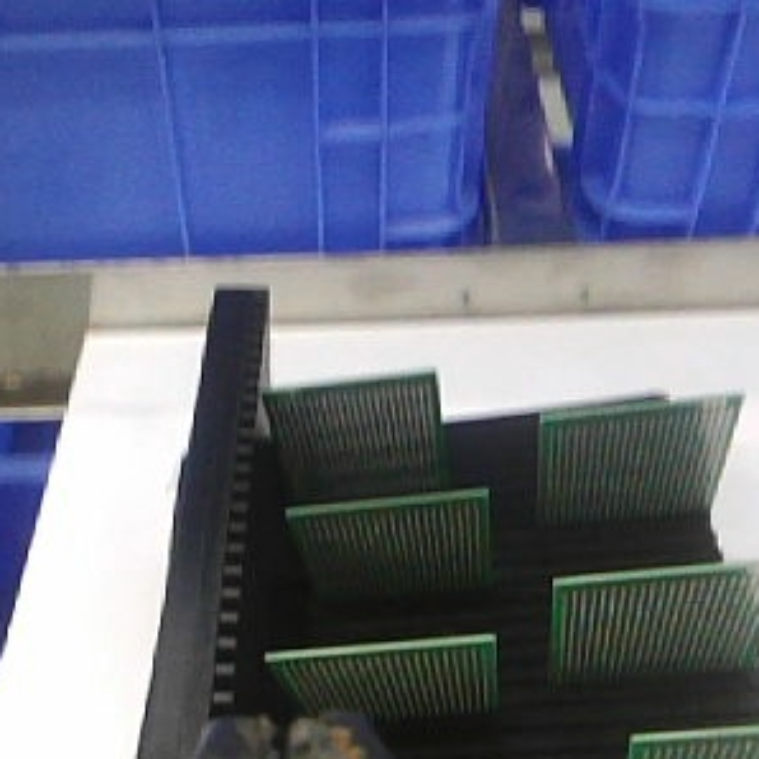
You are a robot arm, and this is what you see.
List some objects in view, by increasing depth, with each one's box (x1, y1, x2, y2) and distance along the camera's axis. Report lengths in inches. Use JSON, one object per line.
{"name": "green circuit board", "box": [265, 634, 499, 721], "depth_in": 13.8}
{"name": "green circuit board", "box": [285, 489, 492, 599], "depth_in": 15.6}
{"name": "green circuit board", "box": [537, 395, 741, 525], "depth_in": 16.4}
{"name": "green circuit board", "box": [265, 372, 448, 504], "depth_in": 17.3}

